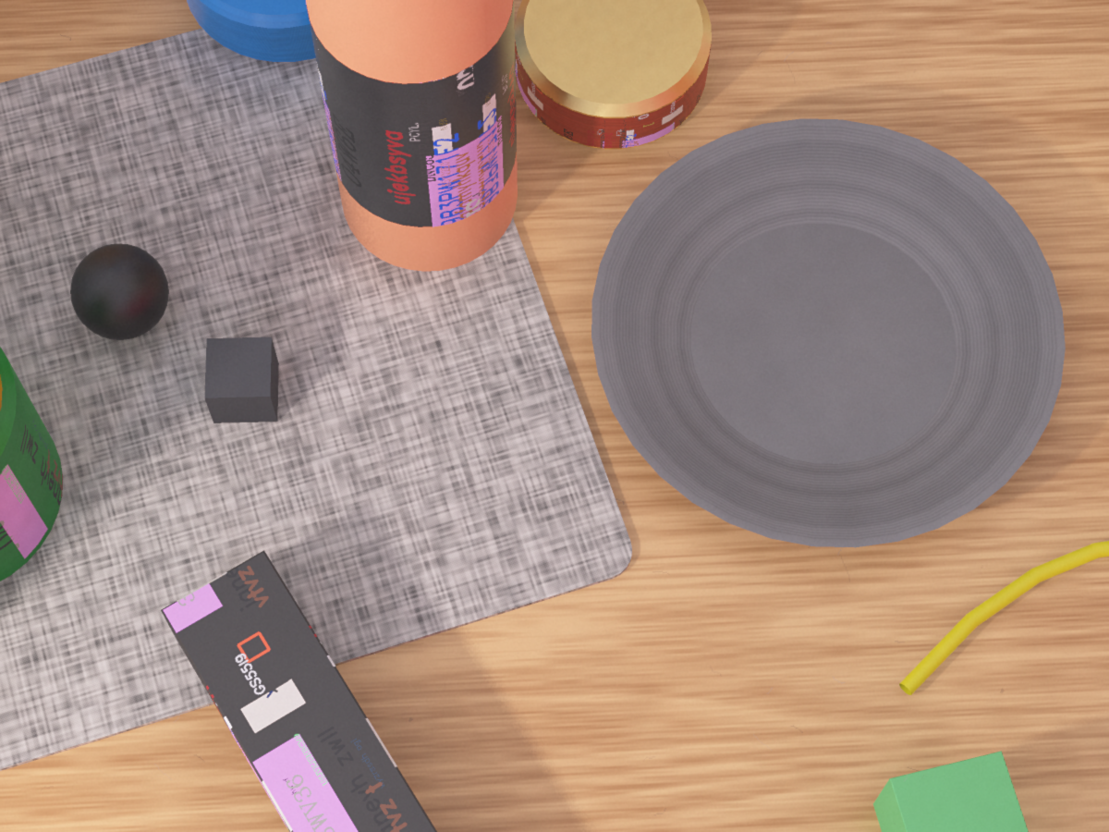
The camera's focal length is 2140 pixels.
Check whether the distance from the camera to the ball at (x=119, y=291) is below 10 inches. Nope.
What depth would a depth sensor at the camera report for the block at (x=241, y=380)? Somewhere near 33.9 inches.
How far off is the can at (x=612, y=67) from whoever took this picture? That's 35.9 inches.
